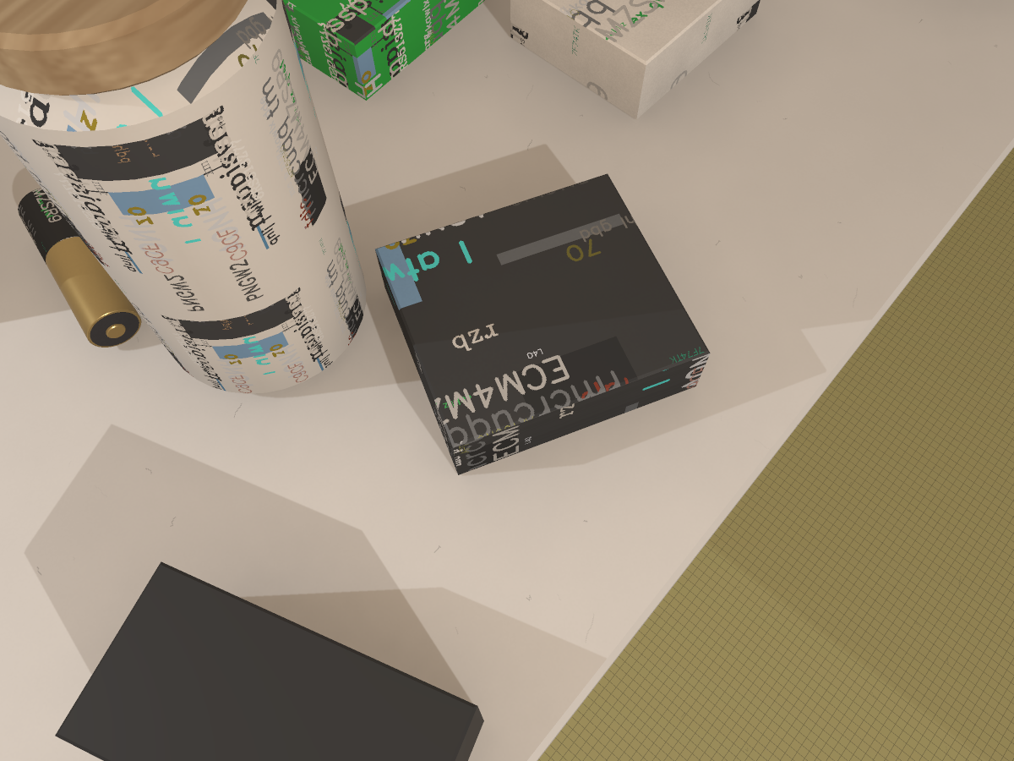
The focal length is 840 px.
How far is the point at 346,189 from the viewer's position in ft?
1.074

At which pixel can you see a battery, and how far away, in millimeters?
[79,274], 289 millimeters

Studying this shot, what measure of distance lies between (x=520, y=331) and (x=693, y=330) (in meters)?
0.055

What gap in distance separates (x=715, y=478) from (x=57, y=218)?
0.808 feet

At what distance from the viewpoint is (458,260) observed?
0.282 metres

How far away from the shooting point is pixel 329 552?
26.4 centimetres

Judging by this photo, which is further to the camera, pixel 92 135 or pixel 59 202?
pixel 59 202

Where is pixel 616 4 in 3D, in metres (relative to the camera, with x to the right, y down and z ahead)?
(0.043, -0.146, 0.329)

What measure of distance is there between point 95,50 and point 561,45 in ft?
0.726

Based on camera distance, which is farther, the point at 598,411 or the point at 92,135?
the point at 598,411

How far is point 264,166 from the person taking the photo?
202 millimetres

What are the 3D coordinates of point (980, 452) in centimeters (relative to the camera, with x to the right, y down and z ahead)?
(56.0, 8.5, 99.7)

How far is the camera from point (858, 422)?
1.016 metres

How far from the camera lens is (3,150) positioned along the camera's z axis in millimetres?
338

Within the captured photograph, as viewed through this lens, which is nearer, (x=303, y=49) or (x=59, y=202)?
(x=59, y=202)

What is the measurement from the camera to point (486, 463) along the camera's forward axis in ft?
0.901

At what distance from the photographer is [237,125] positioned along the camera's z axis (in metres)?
0.187

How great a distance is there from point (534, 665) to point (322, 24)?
248mm
